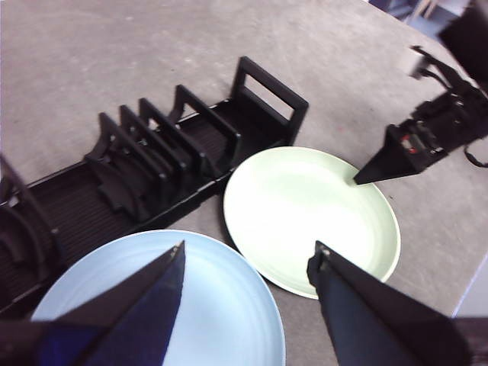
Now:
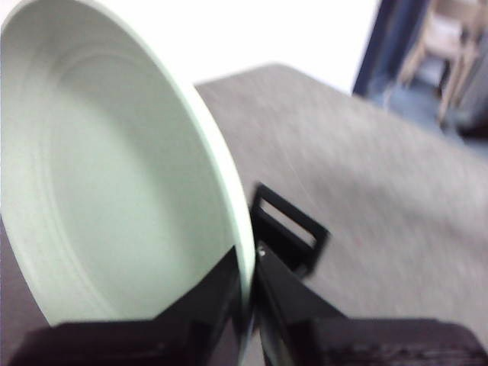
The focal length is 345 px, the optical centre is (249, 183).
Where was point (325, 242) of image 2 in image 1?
[304, 115]
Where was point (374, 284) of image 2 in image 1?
[351, 166]
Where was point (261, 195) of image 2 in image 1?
[243, 69]
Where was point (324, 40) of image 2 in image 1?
out of view
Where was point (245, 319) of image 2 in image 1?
on the gripper
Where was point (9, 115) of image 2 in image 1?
out of view
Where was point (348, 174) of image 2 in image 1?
[343, 70]
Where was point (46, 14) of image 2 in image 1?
out of view
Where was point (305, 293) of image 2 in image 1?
on the gripper
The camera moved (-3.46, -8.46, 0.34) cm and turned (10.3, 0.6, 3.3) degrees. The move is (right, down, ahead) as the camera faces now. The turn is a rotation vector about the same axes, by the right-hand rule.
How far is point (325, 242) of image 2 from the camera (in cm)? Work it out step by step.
Match in image 1: (304, 115)
Lens distortion: small
Without the rotation = (304, 115) rotated by (-10.3, -0.6, -3.3) degrees = (297, 175)
Parallax in y = 175 - 242 = -67 px
Pixels from centre = 175 - 183 = -8 px
Depth = (focal length * move down - pixels from centre * move ahead) / parallax = (345 * (-8.46) - (-8) * 0.34) / (-67) = (-2918.7 - (-2.72)) / (-67) = -2915.98 / (-67) = 43.5 cm
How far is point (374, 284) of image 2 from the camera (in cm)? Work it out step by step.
Match in image 1: (351, 166)
Lens distortion: small
Without the rotation = (351, 166) rotated by (-10.3, -0.6, -3.3) degrees = (348, 222)
Parallax in y = 222 - 284 = -62 px
Pixels from centre = 222 - 183 = 39 px
Depth = (focal length * move down - pixels from centre * move ahead) / parallax = (345 * (-8.46) - 39 * 0.34) / (-62) = (-2918.7 - 13.26) / (-62) = -2931.96 / (-62) = 47.3 cm
